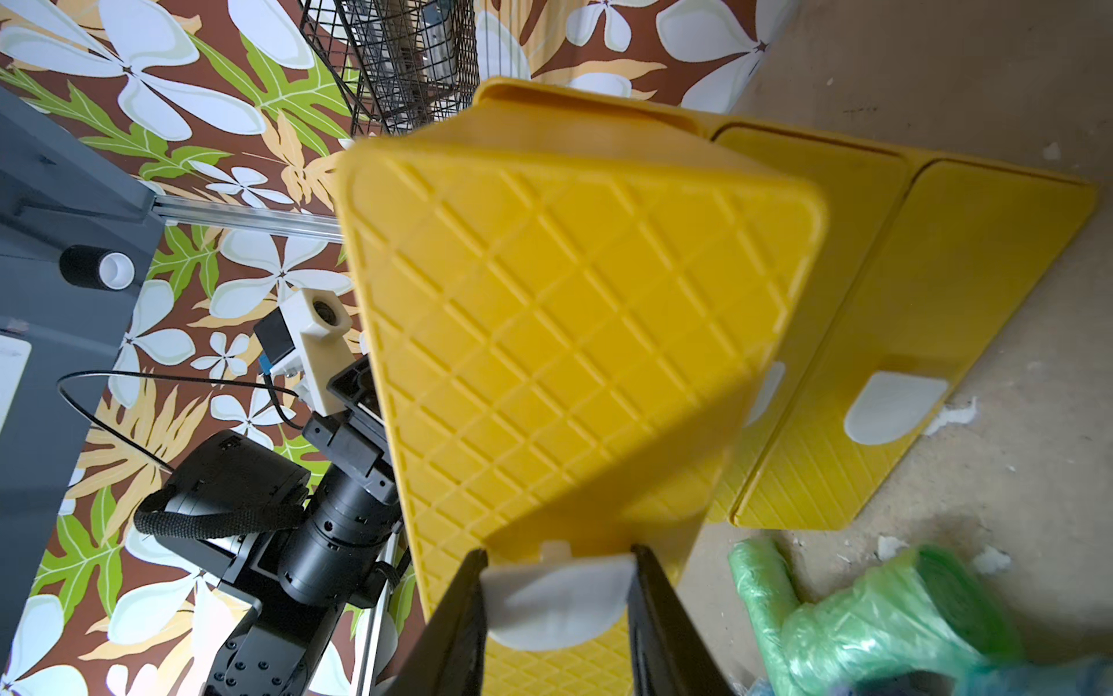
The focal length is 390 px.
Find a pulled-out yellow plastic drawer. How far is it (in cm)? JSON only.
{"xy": [581, 259], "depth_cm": 6.1}
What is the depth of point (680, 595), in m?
0.438
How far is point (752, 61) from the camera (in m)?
0.420
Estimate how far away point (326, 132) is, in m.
0.561
